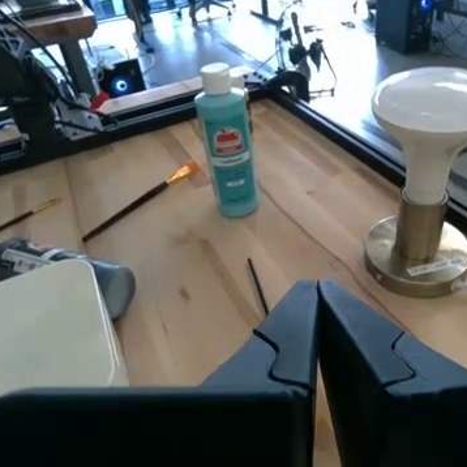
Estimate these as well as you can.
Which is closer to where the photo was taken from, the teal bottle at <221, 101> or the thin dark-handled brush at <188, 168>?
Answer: The teal bottle
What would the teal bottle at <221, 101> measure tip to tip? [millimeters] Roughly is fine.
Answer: 163 millimetres
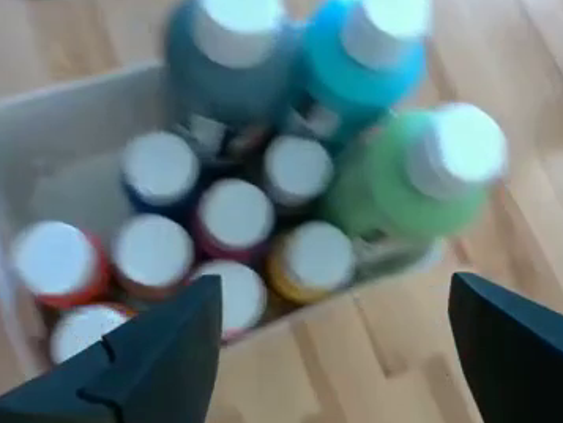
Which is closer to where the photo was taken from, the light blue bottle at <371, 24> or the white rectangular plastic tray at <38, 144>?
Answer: The light blue bottle
